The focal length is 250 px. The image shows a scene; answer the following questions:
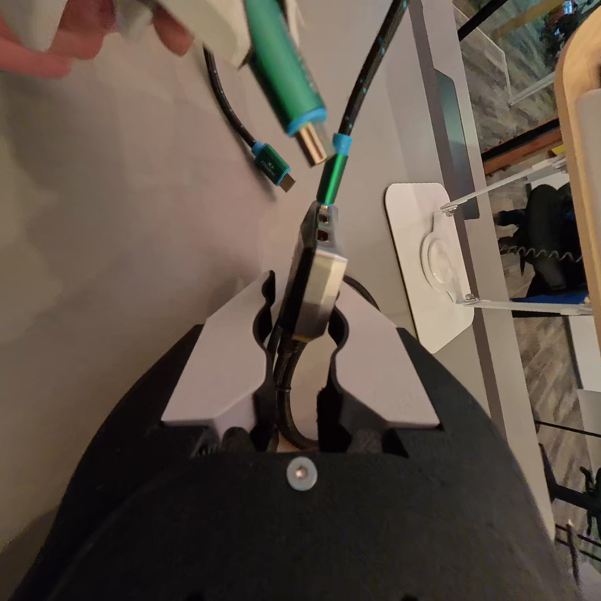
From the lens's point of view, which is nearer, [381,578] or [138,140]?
[381,578]

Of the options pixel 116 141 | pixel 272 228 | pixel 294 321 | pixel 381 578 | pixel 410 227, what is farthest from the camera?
pixel 410 227

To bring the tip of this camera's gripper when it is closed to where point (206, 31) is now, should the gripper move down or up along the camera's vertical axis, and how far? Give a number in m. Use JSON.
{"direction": "up", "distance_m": 0.040}

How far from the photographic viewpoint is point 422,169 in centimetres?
36.9

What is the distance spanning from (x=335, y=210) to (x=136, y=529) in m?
0.12

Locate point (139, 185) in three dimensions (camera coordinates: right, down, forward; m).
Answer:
(-0.105, -0.075, 0.164)

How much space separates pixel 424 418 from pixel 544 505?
2.519 ft

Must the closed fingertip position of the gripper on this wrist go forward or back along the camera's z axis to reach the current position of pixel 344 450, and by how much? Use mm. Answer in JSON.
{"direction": "forward", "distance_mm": 68}

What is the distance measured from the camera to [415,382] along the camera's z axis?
7.3 centimetres

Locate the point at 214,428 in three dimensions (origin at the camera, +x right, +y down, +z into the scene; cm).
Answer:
(-2.1, 3.2, 6.2)

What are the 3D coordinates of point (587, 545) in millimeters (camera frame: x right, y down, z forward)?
(3281, 2802, 2881)

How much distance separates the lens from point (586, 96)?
193 mm

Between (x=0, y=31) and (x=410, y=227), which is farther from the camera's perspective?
(x=410, y=227)

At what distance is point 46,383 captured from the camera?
0.13m

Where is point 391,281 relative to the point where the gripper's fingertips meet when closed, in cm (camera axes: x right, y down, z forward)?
(11.0, -0.8, 15.3)

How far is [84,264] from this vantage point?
14.5 cm

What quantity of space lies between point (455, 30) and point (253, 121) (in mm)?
568

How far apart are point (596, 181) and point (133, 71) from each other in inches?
13.80

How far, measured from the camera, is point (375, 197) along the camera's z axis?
0.992 ft

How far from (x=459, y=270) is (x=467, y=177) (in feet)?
0.64

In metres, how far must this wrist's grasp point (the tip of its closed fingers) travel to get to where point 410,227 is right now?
0.24

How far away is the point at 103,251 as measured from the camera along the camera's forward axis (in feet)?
0.49

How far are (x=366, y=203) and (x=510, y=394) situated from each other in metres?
0.47

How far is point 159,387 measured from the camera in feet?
0.23

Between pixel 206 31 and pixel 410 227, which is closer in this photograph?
pixel 206 31

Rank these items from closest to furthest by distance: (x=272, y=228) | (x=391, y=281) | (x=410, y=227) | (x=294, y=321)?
(x=294, y=321), (x=272, y=228), (x=391, y=281), (x=410, y=227)

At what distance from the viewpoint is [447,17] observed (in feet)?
1.55
